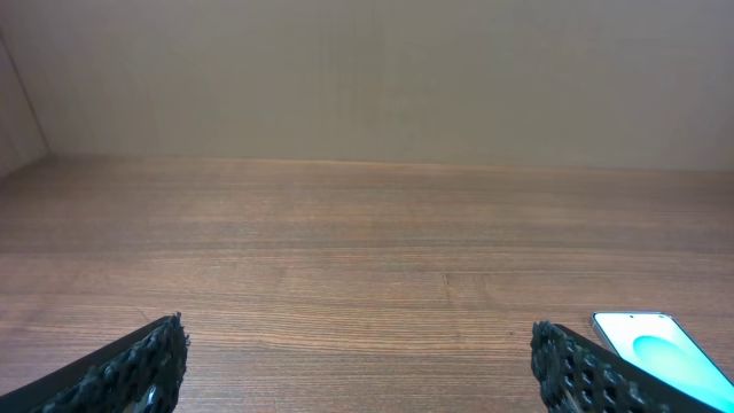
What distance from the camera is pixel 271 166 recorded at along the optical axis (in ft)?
1.990

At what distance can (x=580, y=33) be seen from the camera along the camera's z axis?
0.526m

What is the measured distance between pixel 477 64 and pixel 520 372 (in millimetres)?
434

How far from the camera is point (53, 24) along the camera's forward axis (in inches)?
21.35

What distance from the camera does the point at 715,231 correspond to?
0.466m

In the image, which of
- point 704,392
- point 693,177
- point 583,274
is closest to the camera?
point 704,392

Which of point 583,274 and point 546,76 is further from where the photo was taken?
point 546,76

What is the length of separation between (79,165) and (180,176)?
0.607 feet

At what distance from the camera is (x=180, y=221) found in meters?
0.462

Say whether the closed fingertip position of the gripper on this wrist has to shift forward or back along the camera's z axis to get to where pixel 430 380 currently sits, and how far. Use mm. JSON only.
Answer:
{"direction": "forward", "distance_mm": 183}

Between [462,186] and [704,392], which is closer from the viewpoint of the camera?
[704,392]

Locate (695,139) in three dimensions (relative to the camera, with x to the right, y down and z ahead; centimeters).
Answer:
(53.5, -11.2, 59.9)

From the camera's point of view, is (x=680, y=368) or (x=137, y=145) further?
(x=137, y=145)

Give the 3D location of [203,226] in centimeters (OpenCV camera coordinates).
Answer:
(-20.0, 2.3, 45.3)

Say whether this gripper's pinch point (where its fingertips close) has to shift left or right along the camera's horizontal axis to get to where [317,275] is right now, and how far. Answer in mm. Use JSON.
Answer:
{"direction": "left", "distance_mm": 50}

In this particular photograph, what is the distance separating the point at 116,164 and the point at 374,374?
566 mm

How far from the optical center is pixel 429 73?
1.837 ft

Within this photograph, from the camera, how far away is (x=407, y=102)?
0.583 metres

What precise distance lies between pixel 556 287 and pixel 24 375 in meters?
0.457

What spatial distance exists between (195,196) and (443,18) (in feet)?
1.406

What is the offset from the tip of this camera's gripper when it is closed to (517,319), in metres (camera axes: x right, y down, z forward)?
(0.136, 0.066, 0.237)

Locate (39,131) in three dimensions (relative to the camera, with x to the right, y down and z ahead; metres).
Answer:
(-0.554, -0.129, 0.621)

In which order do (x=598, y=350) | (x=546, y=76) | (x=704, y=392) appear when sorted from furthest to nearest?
(x=546, y=76), (x=704, y=392), (x=598, y=350)

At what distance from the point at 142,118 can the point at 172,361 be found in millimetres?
640

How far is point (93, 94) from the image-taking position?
0.591m

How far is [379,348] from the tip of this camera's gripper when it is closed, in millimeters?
223

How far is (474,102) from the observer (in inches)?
22.83
